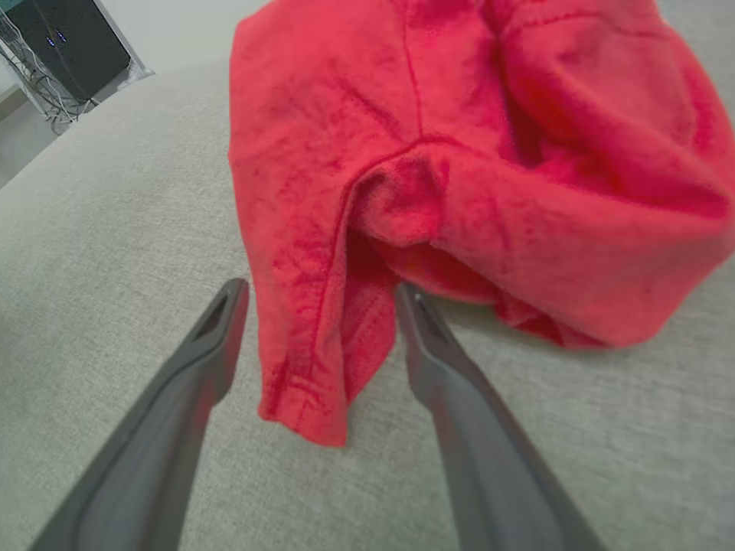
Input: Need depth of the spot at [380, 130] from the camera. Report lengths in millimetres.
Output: about 98 mm
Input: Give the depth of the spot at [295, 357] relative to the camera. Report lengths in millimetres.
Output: about 114 mm
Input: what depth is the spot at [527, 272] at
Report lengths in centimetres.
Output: about 9.7 cm
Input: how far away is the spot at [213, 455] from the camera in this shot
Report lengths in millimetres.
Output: about 139 mm
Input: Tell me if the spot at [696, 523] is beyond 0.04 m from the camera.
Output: yes
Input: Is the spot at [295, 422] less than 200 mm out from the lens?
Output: yes
